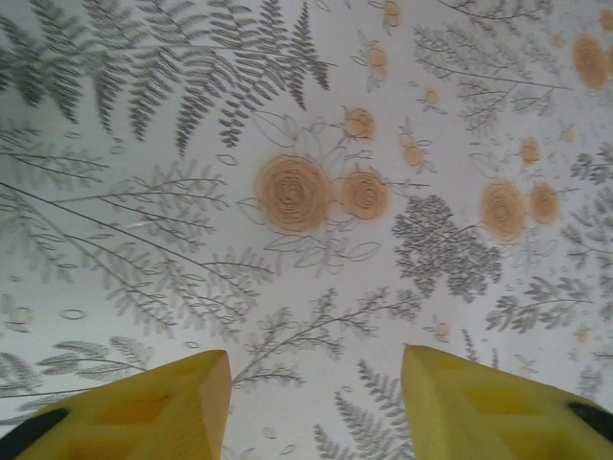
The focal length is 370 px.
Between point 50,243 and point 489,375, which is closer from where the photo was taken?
point 489,375

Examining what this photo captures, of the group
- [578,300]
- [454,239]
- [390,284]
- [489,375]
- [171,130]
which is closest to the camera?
[489,375]

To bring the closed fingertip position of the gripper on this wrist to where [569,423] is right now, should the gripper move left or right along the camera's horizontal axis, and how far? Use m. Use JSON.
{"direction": "right", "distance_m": 0.039}

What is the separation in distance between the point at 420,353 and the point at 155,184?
0.422 feet

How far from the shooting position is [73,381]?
14.1cm

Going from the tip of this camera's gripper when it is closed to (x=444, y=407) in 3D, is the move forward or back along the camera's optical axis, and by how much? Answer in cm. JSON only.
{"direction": "back", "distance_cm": 2.8}

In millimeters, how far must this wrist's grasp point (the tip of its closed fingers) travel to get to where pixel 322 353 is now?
93

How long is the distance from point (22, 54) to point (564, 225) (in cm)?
32.9

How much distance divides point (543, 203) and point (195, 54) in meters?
0.244

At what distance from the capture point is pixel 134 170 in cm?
15.8

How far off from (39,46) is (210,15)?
0.243 feet

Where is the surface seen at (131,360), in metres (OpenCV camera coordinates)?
(-0.072, 0.053, 0.150)

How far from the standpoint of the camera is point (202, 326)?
0.162 metres

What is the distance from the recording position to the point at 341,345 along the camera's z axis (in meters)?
0.187

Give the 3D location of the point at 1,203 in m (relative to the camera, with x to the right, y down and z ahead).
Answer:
(-0.116, -0.010, 0.138)

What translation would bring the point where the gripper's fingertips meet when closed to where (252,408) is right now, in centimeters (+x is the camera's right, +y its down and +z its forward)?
(-2.8, 4.6, 7.3)

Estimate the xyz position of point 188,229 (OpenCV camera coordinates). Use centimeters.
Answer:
(-5.4, 0.0, 16.4)

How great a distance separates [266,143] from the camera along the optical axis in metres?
0.183

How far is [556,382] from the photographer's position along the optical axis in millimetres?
247

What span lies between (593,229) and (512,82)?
128 millimetres

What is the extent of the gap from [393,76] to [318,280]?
0.422 feet

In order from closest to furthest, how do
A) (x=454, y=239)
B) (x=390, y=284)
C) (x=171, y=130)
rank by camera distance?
(x=171, y=130)
(x=390, y=284)
(x=454, y=239)

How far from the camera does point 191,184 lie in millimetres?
167

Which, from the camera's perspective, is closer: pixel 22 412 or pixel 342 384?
pixel 22 412

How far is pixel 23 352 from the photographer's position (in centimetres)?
13.6

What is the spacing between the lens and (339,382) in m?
0.185

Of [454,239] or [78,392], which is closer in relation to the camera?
[78,392]
